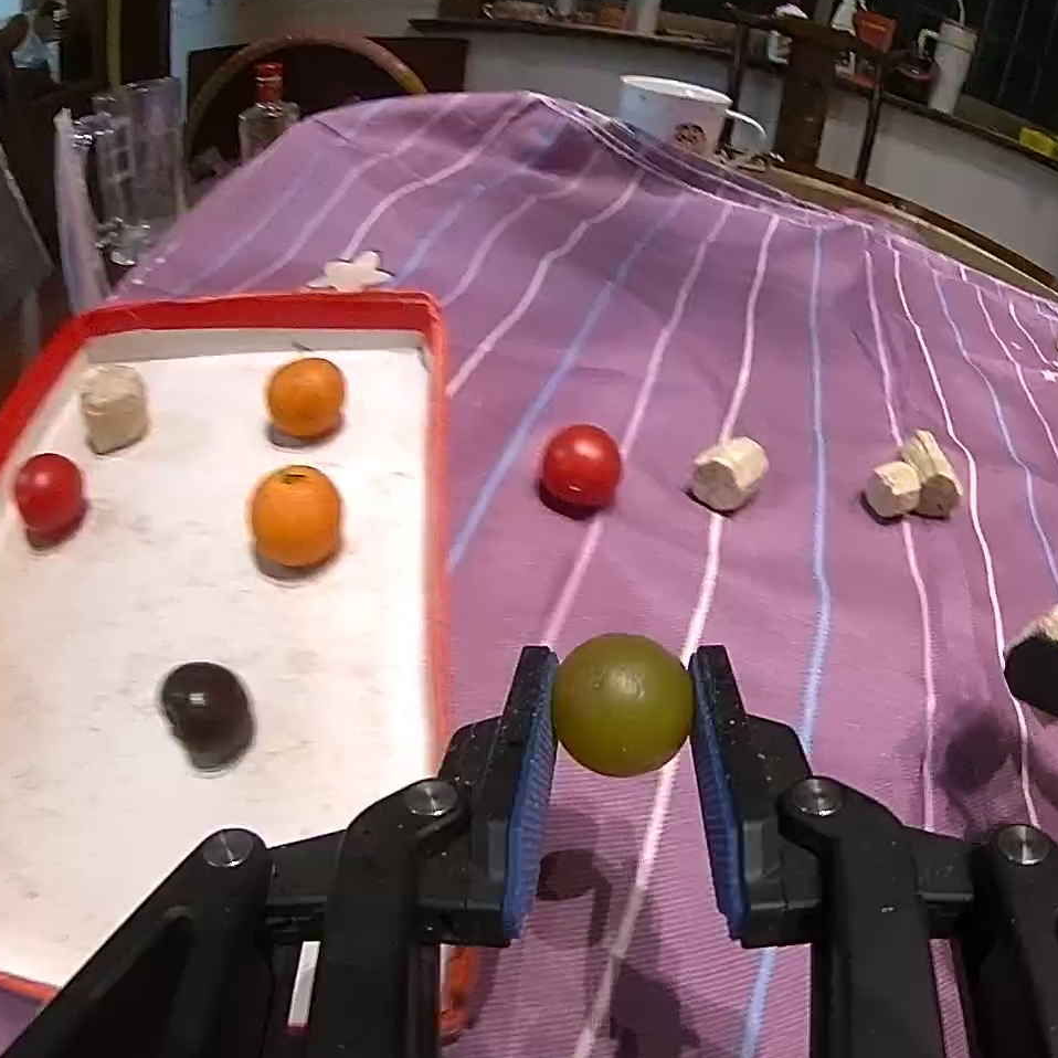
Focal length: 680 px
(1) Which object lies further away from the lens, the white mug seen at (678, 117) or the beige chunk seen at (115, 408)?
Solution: The white mug.
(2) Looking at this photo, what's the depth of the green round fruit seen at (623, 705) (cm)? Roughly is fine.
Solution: 11 cm.
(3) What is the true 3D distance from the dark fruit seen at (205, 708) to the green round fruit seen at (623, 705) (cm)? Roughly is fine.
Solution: 12 cm.
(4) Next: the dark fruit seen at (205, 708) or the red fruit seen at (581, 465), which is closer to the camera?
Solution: The dark fruit.
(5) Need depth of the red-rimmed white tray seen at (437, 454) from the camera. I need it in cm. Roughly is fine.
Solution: 23 cm.
